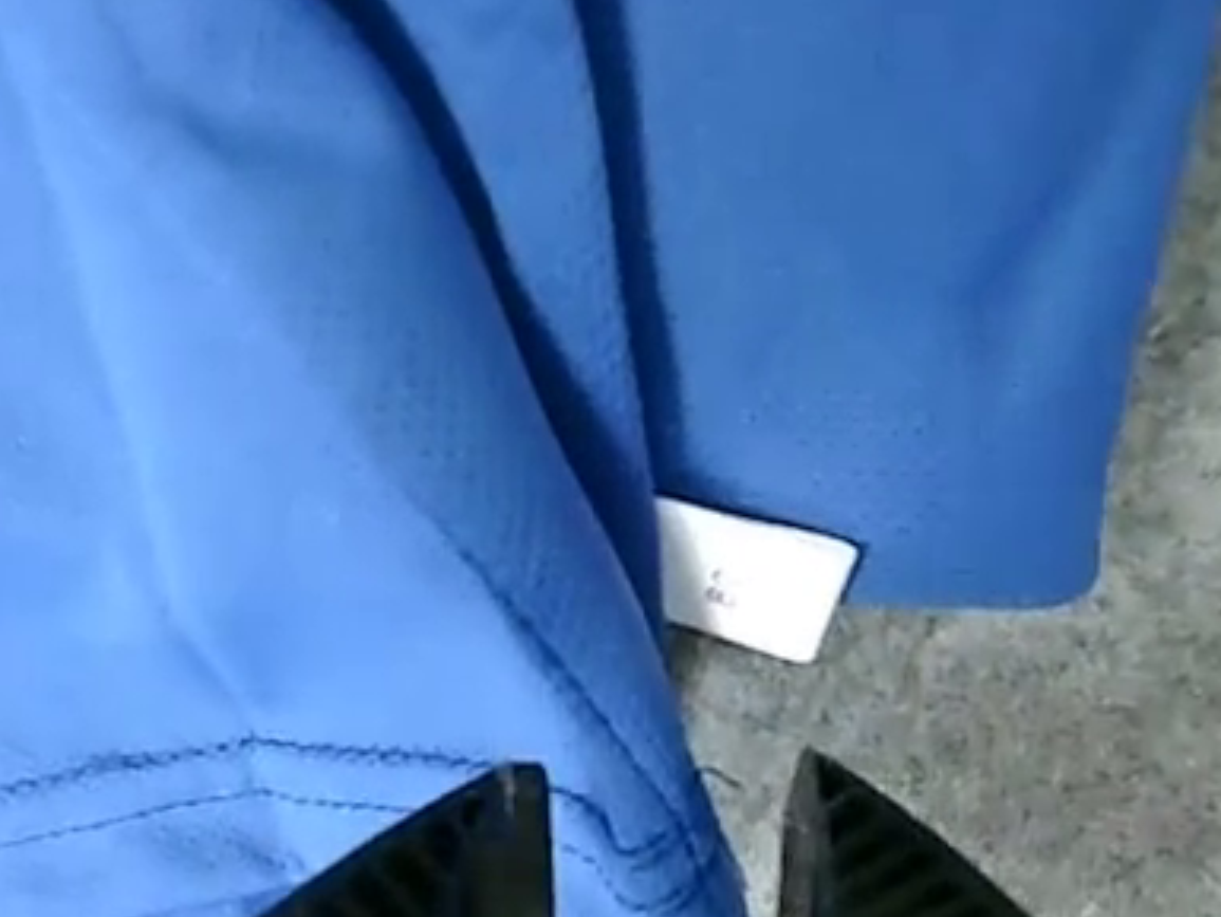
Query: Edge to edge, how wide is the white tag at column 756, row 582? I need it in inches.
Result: 0.7 in
